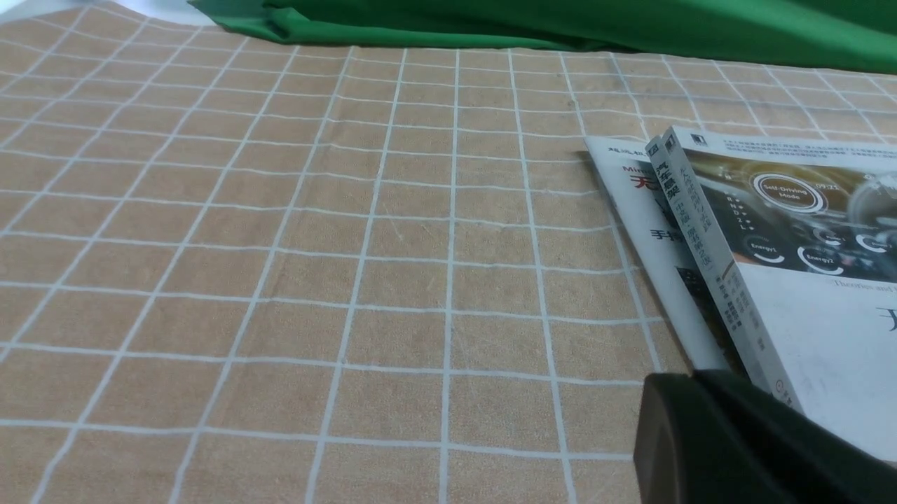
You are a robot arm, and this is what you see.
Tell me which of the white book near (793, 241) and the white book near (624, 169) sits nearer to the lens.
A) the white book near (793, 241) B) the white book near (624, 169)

A) the white book near (793, 241)

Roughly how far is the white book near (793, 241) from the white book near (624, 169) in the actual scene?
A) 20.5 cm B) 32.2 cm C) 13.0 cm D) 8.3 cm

C) 13.0 cm

